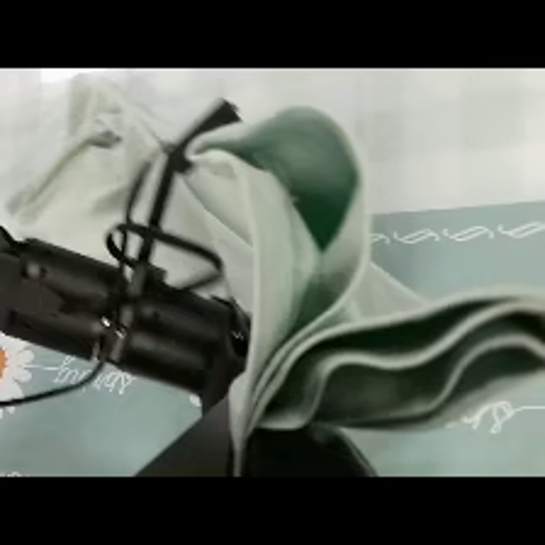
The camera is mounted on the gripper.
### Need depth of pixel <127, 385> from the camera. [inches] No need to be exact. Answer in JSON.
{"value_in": 20}

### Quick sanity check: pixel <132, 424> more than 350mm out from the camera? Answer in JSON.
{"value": true}

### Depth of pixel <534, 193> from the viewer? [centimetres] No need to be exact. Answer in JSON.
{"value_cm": 37}

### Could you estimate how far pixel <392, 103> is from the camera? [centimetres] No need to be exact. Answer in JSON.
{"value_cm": 42}

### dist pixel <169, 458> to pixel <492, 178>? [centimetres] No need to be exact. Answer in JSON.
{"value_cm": 33}

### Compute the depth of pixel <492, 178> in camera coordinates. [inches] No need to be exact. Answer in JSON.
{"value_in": 15}

